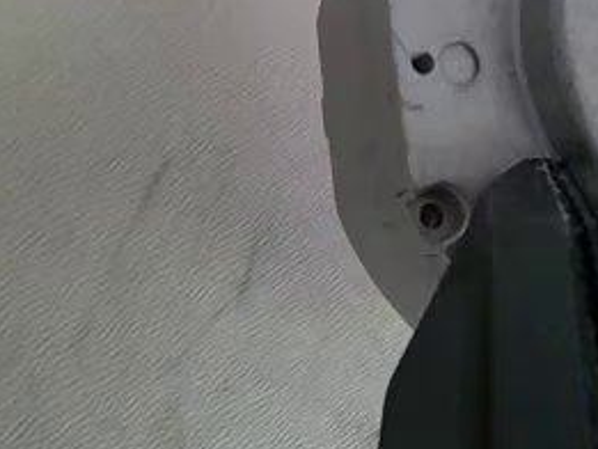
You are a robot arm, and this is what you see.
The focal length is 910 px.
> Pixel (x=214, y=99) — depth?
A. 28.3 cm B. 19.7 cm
B
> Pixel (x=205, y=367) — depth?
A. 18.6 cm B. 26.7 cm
A
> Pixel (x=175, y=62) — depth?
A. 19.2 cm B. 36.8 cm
A
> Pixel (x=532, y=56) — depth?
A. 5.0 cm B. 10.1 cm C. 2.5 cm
B
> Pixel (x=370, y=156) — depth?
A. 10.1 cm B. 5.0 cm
A
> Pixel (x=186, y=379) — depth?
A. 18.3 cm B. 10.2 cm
A
